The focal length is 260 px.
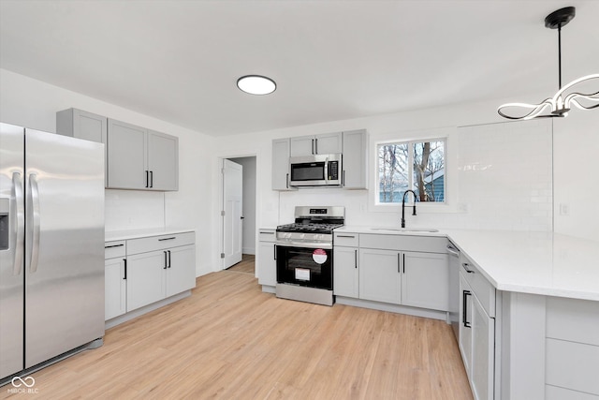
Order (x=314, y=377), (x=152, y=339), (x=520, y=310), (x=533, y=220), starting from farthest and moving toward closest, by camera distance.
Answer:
1. (x=533, y=220)
2. (x=152, y=339)
3. (x=314, y=377)
4. (x=520, y=310)

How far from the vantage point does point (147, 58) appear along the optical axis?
7.00 ft

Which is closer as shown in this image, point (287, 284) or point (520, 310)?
point (520, 310)

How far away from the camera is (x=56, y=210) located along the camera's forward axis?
1984 mm

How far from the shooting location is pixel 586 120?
97.3 inches

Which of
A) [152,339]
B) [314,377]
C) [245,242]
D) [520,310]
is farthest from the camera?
[245,242]

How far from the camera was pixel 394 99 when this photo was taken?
300 cm

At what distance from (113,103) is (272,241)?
2.53 metres

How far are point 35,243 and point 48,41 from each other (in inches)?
57.1

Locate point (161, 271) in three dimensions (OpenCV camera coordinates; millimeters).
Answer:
(-1581, 815, 3031)

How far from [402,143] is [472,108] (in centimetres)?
84

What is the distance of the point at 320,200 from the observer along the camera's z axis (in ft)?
12.7

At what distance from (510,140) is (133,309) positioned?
4.44 metres

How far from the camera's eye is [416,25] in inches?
68.7

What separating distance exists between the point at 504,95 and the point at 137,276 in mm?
4379

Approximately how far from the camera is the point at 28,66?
2250 mm

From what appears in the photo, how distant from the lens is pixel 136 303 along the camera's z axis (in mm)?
2758

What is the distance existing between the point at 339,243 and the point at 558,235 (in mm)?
2090

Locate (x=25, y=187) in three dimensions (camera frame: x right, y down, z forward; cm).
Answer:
(-190, -8, 184)

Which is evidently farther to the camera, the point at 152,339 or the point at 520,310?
the point at 152,339

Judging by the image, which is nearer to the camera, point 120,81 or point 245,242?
point 120,81

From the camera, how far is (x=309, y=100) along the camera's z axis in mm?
3027

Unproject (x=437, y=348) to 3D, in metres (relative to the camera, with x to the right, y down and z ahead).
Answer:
(1.16, 1.24, 2.22)
